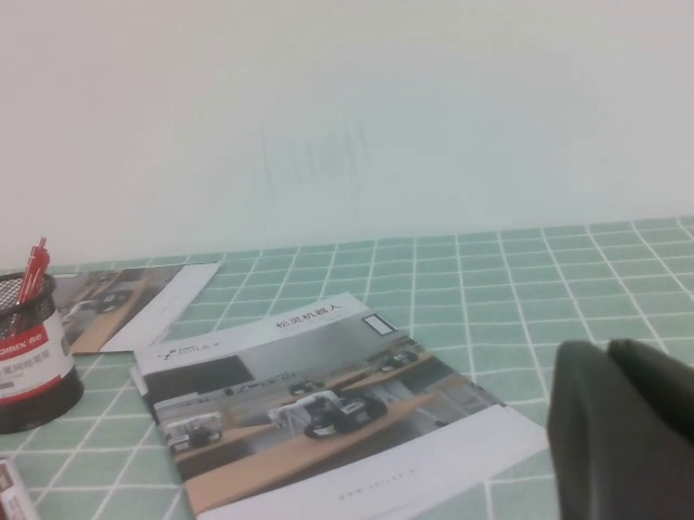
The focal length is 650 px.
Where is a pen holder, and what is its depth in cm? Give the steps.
Location: (27, 363)
Edge pixels: (41, 282), (41, 424)
Apparent size = 424 - 282 = 142 px
Real size ≈ 11.2 cm
Depth = focal length · real size / apparent size = 650 · 11.2 / 142 = 51.3 cm
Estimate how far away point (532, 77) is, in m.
0.716
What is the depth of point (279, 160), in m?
0.792
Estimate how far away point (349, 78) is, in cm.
74.1
